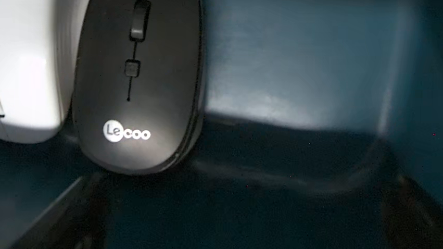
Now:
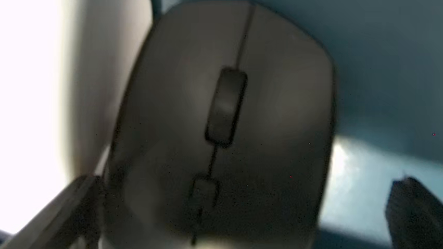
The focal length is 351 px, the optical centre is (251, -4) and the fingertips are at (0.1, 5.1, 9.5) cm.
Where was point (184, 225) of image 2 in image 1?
[122, 90]
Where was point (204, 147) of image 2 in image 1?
[129, 44]
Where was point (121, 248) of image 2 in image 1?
[87, 118]
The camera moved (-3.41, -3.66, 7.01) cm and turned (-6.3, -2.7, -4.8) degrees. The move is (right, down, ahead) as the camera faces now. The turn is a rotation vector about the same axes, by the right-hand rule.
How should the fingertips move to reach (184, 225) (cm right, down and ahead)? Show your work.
In image 1: (122, 90)
Lens distortion: small
Corrected for the turn = (122, 90) rotated by (6.3, 2.7, 4.8) degrees = (137, 39)
Disparity in y = 39 − 225 = -186 px
Pixels from centre = 39 − (-4) = 43 px
Depth = (focal length × move down − pixels from centre × move ahead) / disparity = (351 × (-3.66) − 43 × 7.01) / (-186) = (-1284.66 − 301.43) / (-186) = -1586.09 / (-186) = 8.5 cm
Right of the camera ≈ -1.6 cm
Down from the camera ≈ 5.2 cm
Offset = (right, down, depth) − fingertips = (-1.6, 5.2, 8.5) − (0.1, 5.1, 9.5) = (-1.7, 0.1, -1.0) cm
Would closing now pinch that exact spot? yes
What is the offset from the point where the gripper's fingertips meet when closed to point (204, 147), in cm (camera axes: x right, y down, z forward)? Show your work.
In image 1: (129, 44)
Lens distortion: small
Corrected for the turn = (129, 44) rotated by (6.3, 2.7, 4.8) degrees = (146, -5)
Disparity in y = -5 − 147 = -152 px
Pixels from centre = -5 − (-4) = -1 px
Depth = (focal length × move down − pixels from centre × move ahead) / disparity = (351 × (-3.66) − (-1) × 7.01) / (-152) = (-1284.66 − (-7.01)) / (-152) = -1277.65 / (-152) = 8.4 cm
Right of the camera ≈ -1.1 cm
Down from the camera ≈ 3.4 cm
Offset = (right, down, depth) − fingertips = (-1.1, 3.4, 8.4) − (0.1, 5.1, 9.5) = (-1.2, -1.7, -1.1) cm
Would closing now pinch that exact spot? no
